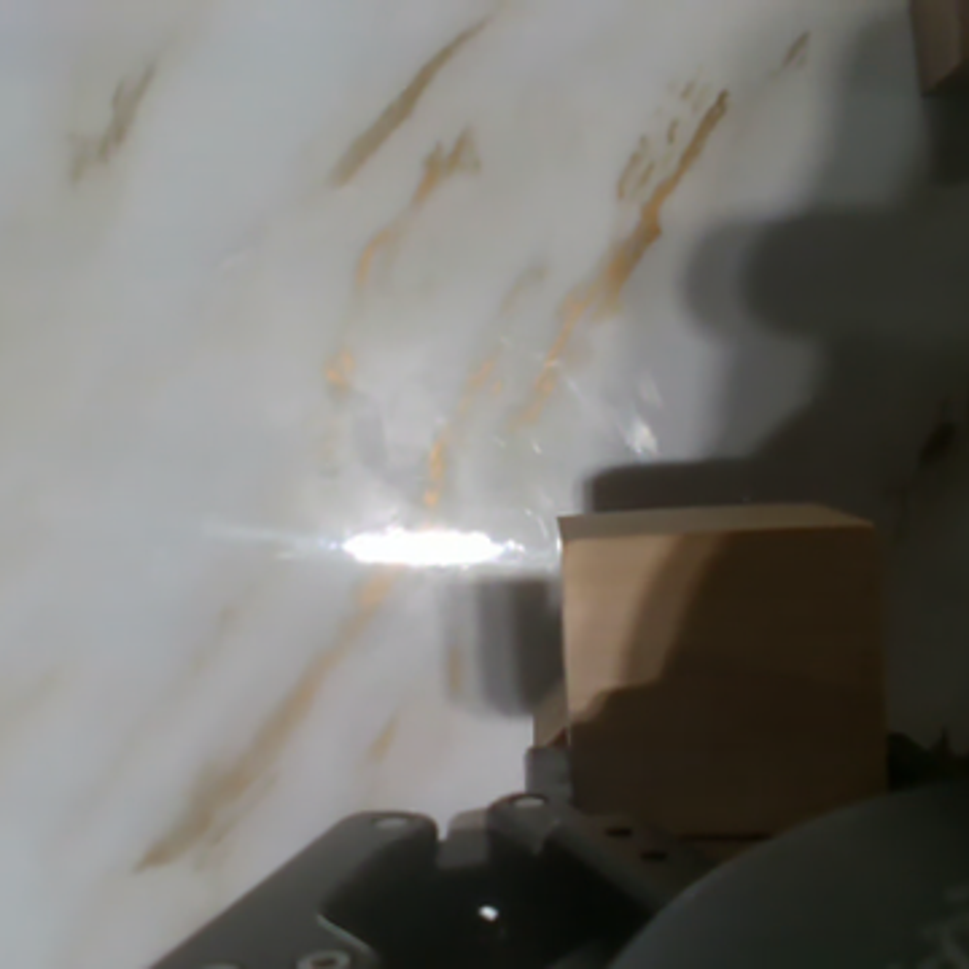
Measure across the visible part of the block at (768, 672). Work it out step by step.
Physical span ≈ 4.9 cm
Edges: (566, 672), (881, 672)
Apparent span = 881 - 566 = 315 px
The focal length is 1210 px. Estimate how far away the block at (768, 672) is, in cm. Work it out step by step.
Distance from the camera = focal length × physical span / apparent span = 1210 × 4.9 / 315 = 18.8 cm
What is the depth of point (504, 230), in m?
0.28
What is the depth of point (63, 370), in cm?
29.1
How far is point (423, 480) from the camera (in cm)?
28.9
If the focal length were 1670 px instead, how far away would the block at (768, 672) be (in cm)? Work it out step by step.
Distance from the camera = focal length × physical span / apparent span = 1670 × 4.9 / 315 = 26.0 cm
